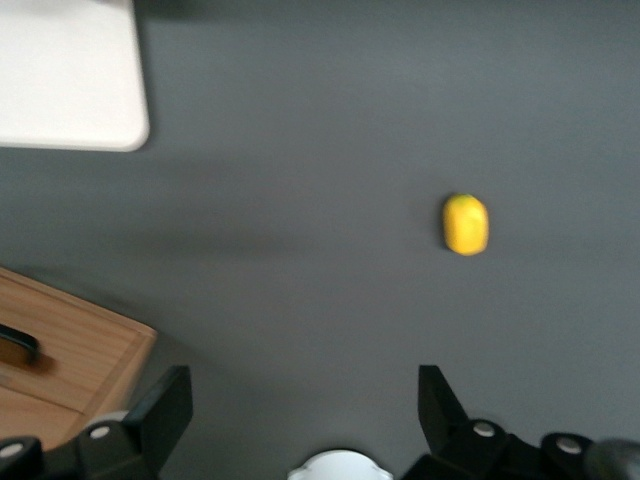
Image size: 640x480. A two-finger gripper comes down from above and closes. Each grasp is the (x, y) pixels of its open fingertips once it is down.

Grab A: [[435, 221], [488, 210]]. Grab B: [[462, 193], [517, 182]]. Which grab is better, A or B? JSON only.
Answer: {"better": "A", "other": "finger_hits_object"}

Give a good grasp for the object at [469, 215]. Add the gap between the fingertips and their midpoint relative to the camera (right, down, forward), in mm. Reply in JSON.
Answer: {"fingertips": [[429, 224], [493, 220]], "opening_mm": 86, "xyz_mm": [181, -23, 508]}

